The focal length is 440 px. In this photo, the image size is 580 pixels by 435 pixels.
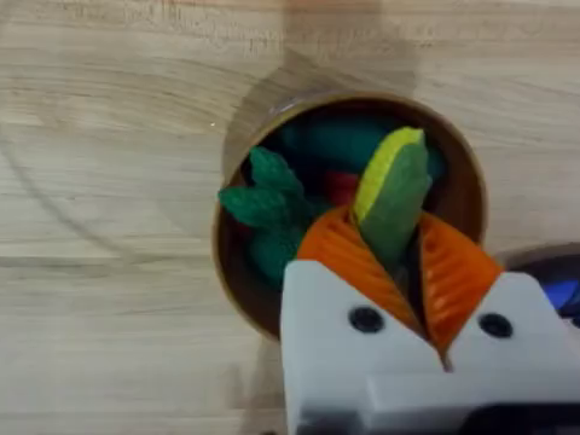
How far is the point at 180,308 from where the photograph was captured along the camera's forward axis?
0.324 metres

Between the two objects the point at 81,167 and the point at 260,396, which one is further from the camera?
the point at 260,396

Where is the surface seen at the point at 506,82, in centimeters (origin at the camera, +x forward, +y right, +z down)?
(30.6, 14.7, -9.2)

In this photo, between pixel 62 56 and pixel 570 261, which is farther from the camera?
pixel 570 261

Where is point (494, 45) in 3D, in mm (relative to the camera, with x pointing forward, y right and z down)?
(298, 136, -114)

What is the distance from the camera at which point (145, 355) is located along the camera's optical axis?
0.331 metres

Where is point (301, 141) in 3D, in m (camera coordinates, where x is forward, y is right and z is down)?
(0.248, 0.006, -0.042)

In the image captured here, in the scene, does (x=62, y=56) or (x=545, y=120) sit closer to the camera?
(x=62, y=56)

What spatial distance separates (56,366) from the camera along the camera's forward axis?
1.066 feet

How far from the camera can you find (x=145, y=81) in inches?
11.01

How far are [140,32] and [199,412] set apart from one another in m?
0.285

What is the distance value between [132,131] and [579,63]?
0.306 metres

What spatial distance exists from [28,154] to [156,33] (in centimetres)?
11.5

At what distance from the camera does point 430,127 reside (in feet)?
0.762

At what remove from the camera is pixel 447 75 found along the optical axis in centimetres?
30.0

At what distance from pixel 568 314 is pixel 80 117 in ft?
1.174

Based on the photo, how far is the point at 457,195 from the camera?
10.05 inches

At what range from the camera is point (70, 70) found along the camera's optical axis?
0.895 ft

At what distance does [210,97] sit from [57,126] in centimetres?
10.1

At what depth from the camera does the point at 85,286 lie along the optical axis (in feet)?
1.020

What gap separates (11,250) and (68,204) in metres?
0.053
